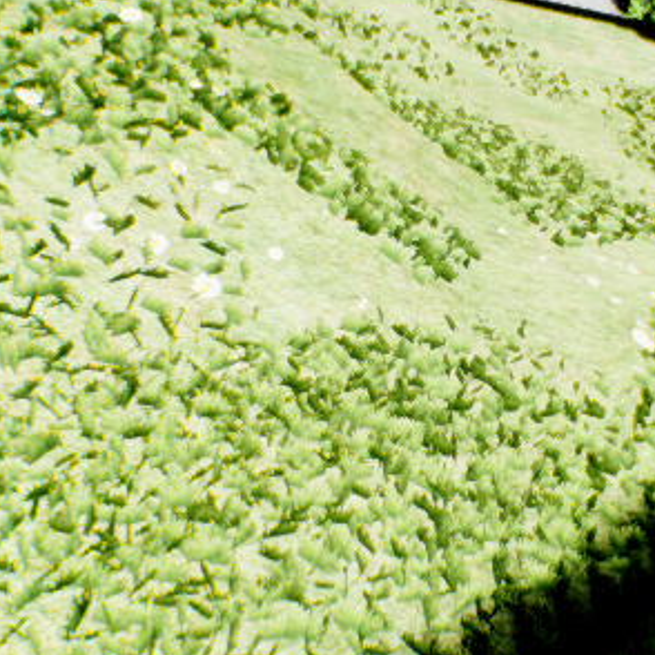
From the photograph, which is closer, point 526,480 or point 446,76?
point 526,480

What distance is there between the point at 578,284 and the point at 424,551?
2.23 metres

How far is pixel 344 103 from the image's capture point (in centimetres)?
435

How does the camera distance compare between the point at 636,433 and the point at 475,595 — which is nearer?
the point at 475,595

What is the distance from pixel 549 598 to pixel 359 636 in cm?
67

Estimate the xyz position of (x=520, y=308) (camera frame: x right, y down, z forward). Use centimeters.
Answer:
(102, -10, 364)

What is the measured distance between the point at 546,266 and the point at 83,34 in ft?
9.24

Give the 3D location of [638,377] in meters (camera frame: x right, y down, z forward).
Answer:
(1.56, 0.25, 3.39)

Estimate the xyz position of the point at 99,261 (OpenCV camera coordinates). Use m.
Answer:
(-0.82, -0.26, 2.83)

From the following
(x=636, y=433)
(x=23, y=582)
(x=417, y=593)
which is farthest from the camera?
(x=636, y=433)

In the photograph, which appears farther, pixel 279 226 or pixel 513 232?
pixel 513 232

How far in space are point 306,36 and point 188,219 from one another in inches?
76.7

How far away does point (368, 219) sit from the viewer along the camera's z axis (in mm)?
3041

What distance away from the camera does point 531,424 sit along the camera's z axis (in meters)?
3.01

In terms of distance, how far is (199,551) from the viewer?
218cm

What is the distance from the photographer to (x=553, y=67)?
25.9 ft

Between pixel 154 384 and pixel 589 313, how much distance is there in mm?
2338

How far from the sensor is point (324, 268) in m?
3.23

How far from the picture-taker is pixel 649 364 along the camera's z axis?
3.45 m

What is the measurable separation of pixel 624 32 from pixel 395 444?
1119cm

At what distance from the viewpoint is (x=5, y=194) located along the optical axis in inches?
108

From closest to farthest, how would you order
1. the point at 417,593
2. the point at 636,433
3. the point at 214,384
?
1. the point at 417,593
2. the point at 214,384
3. the point at 636,433

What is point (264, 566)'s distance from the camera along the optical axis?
2.26 meters
